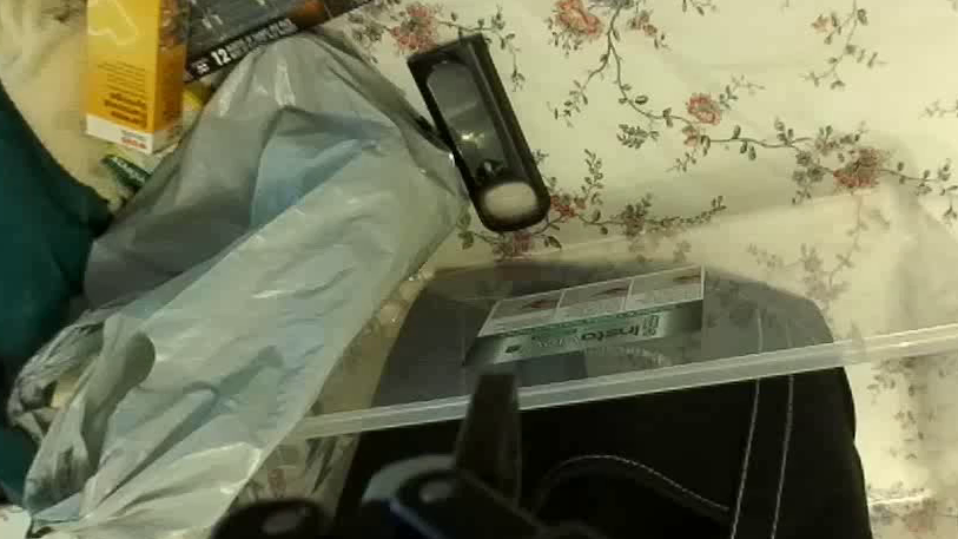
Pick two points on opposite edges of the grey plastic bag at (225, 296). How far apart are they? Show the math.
Physical size: about 36.1 cm
Opposite edges: (42, 529), (391, 87)
Apparent size = sqrt((391 - 42)^2 + (529 - 87)^2) = 563 px
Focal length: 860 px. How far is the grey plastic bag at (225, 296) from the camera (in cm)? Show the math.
Depth = focal length * physical size / apparent size = 860 * 36.1 / 563 = 55.1 cm
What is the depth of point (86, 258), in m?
0.666
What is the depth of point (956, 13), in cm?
57.5
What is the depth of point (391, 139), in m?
0.579
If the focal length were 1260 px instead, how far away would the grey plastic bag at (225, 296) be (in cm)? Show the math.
Depth = focal length * physical size / apparent size = 1260 * 36.1 / 563 = 80.8 cm
